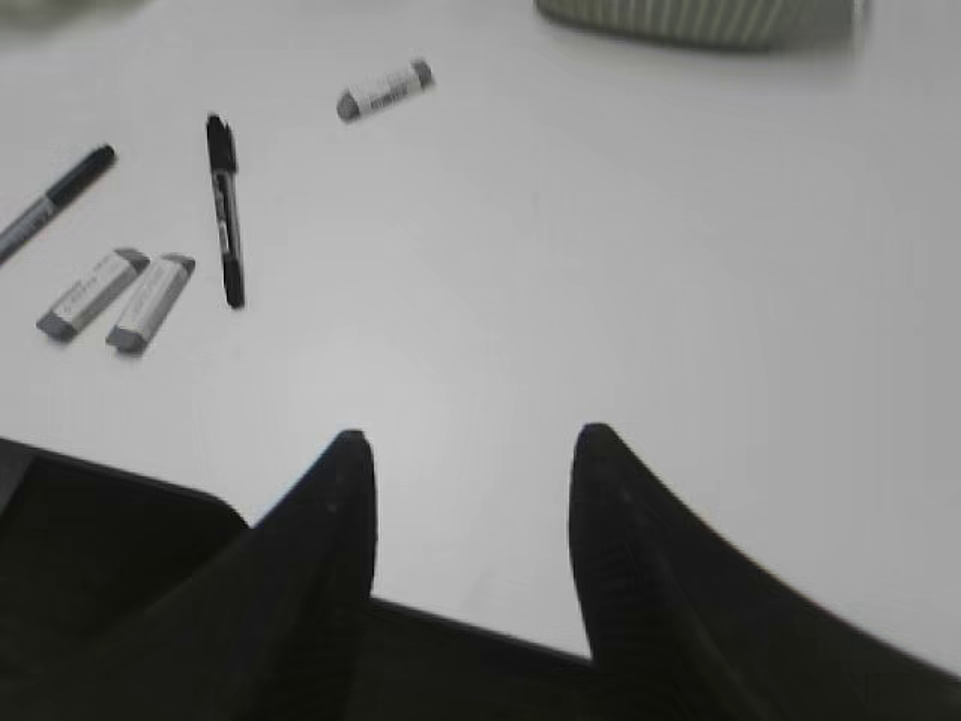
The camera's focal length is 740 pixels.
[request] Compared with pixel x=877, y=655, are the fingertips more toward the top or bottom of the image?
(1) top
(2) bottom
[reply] 1
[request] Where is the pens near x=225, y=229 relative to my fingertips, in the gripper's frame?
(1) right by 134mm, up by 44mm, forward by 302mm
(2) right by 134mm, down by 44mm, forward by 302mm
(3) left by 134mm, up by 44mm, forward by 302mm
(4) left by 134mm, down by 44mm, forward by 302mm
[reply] 4
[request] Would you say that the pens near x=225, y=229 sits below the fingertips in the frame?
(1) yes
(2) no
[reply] 2
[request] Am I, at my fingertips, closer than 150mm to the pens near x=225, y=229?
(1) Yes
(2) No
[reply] 2
